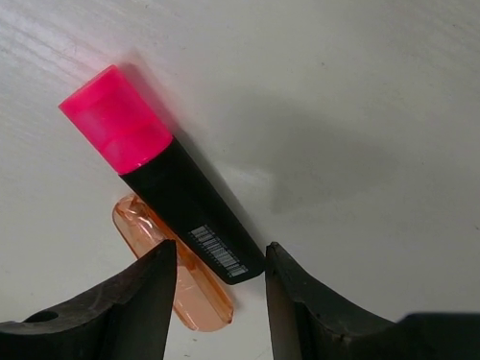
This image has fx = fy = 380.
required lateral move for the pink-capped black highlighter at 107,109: Left
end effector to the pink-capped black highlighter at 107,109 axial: 22 mm
